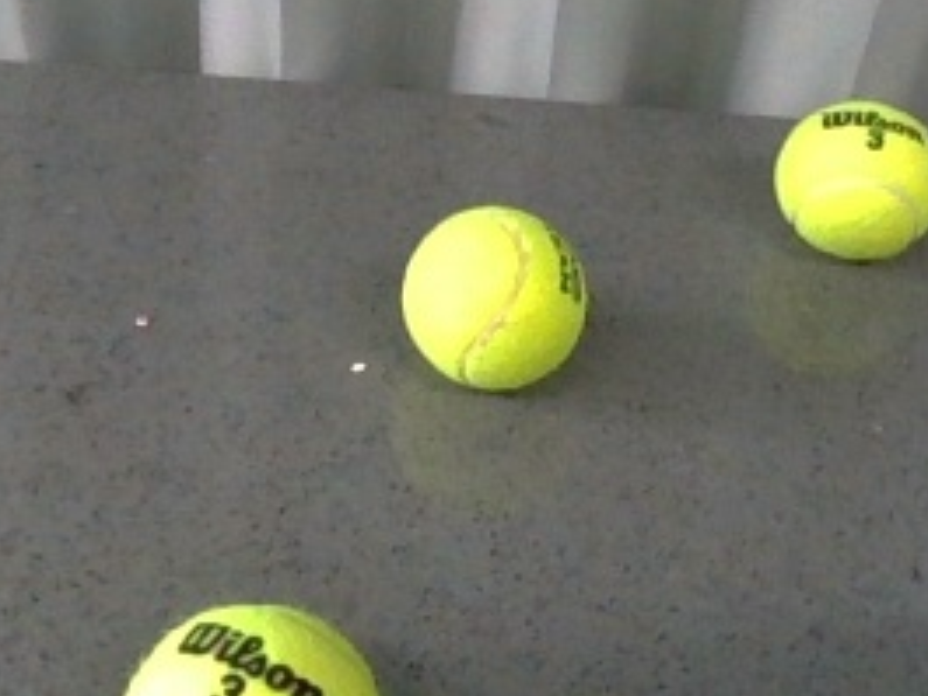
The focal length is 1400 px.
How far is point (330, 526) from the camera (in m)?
0.46
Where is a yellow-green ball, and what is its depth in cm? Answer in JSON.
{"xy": [863, 166], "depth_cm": 58.2}
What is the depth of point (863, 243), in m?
0.59
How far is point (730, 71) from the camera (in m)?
0.73
